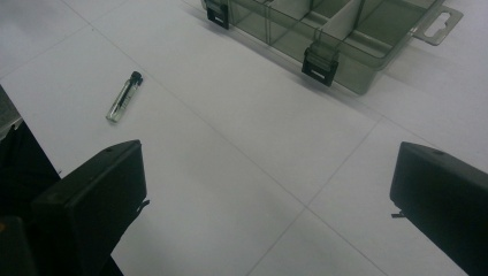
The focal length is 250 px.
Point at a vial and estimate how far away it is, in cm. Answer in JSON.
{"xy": [124, 97], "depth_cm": 21.6}
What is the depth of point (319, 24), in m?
0.239
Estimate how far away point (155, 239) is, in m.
0.163
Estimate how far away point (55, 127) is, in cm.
21.6
